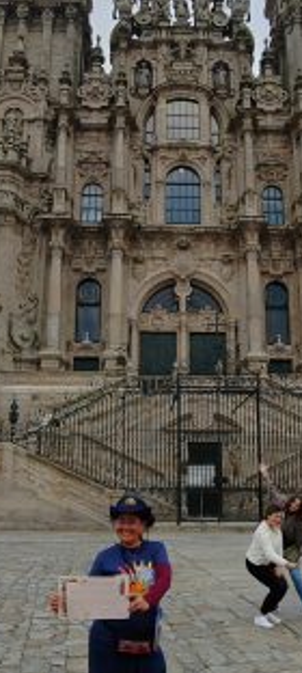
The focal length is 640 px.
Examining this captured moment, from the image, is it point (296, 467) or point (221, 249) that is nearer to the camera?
point (296, 467)

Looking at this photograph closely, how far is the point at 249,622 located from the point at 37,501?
38.9 ft

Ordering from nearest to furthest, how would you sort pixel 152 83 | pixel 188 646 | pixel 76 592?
pixel 76 592, pixel 188 646, pixel 152 83

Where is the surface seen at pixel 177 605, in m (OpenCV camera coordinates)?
(0.34, 3.36, 7.84)

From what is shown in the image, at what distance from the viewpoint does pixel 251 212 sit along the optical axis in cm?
3565

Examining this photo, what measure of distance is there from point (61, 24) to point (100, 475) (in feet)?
108

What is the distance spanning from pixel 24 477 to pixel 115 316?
651 inches

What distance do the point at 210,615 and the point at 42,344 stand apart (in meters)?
26.9

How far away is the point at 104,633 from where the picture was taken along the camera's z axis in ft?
10.1

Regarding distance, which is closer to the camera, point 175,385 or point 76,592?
point 76,592

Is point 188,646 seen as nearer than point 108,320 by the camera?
Yes

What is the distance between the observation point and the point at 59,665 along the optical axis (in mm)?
5431

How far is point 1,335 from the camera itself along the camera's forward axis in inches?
1272

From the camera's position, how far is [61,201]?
35.3 m

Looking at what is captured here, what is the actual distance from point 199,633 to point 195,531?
37.3 feet

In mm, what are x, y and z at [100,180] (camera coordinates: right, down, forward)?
(-2976, -9179, 38265)

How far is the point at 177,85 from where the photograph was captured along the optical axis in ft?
130

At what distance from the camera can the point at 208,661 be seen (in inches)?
218

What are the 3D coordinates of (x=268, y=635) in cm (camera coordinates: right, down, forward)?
(122, 310, 648)

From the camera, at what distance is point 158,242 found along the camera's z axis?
36.6 m

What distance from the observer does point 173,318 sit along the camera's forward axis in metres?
35.3

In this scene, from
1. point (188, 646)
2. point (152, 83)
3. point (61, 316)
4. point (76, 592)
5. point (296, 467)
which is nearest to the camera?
point (76, 592)

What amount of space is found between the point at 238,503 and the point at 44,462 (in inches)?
265
